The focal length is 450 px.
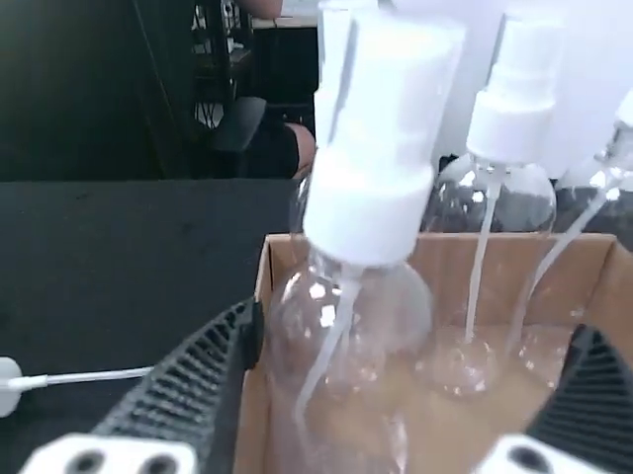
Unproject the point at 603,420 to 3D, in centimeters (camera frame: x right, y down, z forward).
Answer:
(5.1, 3.3, 7.8)

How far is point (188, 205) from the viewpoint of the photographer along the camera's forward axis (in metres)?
0.285

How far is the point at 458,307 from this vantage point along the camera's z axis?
16.8cm

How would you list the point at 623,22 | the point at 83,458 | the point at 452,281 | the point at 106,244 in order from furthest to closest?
the point at 623,22
the point at 106,244
the point at 452,281
the point at 83,458

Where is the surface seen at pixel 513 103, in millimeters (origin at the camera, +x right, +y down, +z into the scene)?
(58, -37, 128)

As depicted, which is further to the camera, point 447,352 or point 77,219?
point 77,219

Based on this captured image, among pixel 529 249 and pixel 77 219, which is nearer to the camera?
pixel 529 249

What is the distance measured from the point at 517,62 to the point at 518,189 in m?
0.037

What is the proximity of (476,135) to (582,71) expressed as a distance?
0.893 meters

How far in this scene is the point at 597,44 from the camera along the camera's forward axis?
80.2 centimetres

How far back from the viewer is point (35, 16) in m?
0.520

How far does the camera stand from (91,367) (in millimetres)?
192

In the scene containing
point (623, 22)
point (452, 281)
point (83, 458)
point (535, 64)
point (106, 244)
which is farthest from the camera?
point (623, 22)

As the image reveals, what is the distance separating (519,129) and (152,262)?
0.190 metres

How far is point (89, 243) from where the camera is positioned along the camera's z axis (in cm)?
25.9

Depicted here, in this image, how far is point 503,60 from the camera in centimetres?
12.6

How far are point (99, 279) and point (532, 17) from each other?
219 mm

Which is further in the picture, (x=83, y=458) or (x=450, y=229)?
(x=450, y=229)

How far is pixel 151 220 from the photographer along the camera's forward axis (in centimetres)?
27.4

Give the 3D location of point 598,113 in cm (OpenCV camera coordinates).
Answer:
(53.2, -22.1, 83.0)

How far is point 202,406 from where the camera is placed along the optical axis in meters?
0.088

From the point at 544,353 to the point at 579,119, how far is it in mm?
861

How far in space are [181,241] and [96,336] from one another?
0.071 metres
